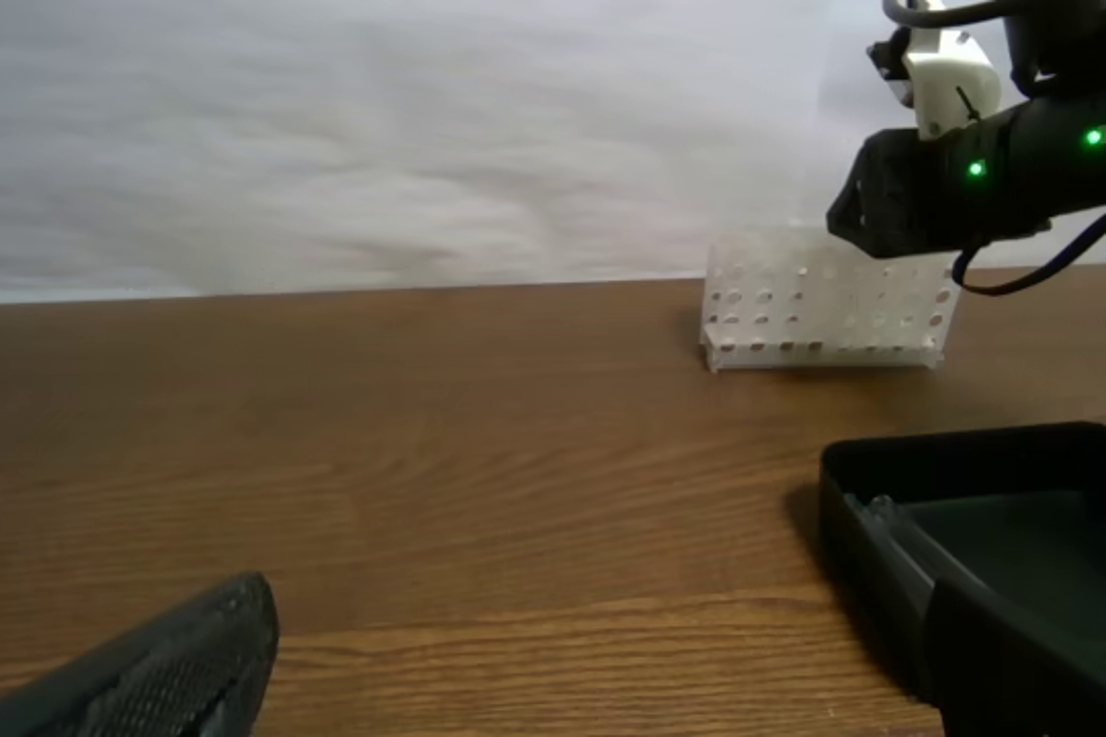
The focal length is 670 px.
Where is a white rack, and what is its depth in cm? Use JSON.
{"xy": [810, 306], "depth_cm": 47.9}
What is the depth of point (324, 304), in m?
0.593
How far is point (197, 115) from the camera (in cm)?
52.9
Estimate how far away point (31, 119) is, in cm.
51.8
